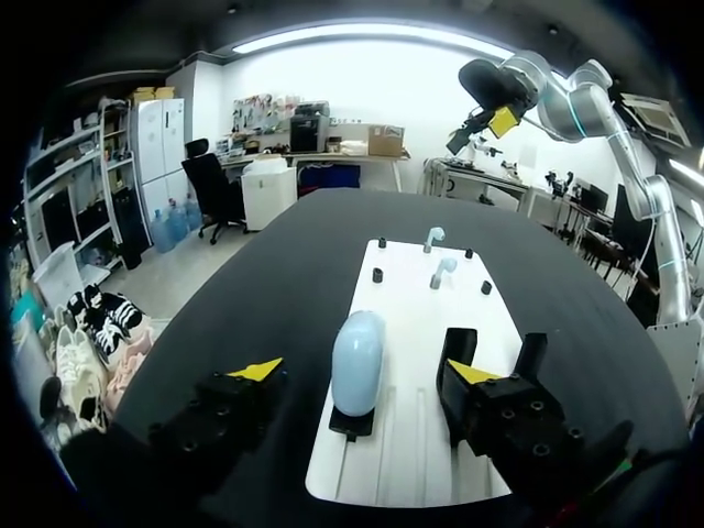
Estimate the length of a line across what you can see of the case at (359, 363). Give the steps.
Physical span ≈ 2.2 cm
Edge pixels: (332, 360), (380, 366)
Span in pixels = √((380 − 332)² + (366 − 360)²) = 48 px
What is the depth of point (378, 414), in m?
0.123
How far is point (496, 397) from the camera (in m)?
0.060
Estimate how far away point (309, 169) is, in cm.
245.6
